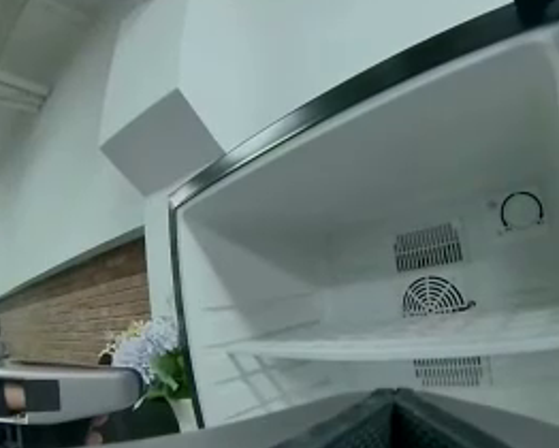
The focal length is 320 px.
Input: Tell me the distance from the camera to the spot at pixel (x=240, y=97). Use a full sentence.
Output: Looking through the camera, the spot at pixel (x=240, y=97) is about 85.9 centimeters away.
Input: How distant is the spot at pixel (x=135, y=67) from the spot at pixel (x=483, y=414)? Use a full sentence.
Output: Measured in 3D, the distance from the spot at pixel (x=483, y=414) to the spot at pixel (x=135, y=67) is 111.5 centimeters.
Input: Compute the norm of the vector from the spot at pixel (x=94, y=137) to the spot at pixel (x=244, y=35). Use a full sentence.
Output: Going straight from the spot at pixel (x=94, y=137) to the spot at pixel (x=244, y=35) covers 93.8 centimeters.
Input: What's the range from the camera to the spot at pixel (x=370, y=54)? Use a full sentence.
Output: The depth of the spot at pixel (x=370, y=54) is 64.4 centimeters.
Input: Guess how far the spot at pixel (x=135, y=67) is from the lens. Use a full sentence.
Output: The distance between the camera and the spot at pixel (x=135, y=67) comes out to 93.0 centimeters.
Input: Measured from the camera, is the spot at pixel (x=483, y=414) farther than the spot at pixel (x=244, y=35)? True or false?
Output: false
